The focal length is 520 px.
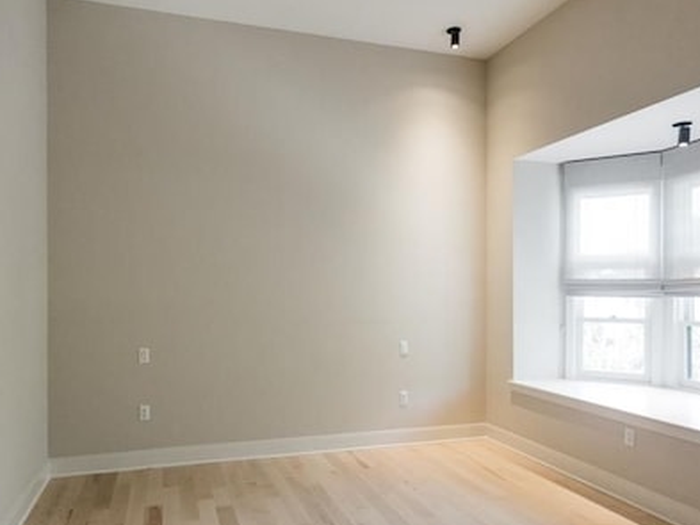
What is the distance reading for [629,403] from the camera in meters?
3.47

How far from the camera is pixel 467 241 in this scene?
473cm

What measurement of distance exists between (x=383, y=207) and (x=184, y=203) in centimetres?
163

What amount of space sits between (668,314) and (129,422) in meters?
4.16

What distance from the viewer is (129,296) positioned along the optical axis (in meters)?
3.82

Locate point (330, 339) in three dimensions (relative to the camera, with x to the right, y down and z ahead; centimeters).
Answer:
(-17, 64, 428)

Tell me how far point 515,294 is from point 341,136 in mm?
1965

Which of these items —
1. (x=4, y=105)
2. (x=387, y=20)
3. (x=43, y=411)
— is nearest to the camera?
(x=4, y=105)

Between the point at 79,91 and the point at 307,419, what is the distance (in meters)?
2.98

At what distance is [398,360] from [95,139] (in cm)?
291

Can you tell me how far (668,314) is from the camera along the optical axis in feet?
13.2

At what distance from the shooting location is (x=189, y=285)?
3959 millimetres

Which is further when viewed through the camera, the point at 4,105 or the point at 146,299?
the point at 146,299

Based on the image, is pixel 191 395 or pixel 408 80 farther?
pixel 408 80

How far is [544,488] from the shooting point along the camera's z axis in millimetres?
3424

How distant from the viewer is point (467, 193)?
188 inches

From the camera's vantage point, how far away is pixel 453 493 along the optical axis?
10.9 ft

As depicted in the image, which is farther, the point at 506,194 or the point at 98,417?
the point at 506,194

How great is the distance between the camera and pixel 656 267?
13.4ft

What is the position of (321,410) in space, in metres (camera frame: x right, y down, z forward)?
(-0.24, 1.23, 4.22)

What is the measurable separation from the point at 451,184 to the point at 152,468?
3.39 m

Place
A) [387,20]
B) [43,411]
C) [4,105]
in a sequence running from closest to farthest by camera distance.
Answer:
1. [4,105]
2. [43,411]
3. [387,20]

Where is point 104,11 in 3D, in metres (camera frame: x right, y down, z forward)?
(-1.78, -1.80, 3.91)
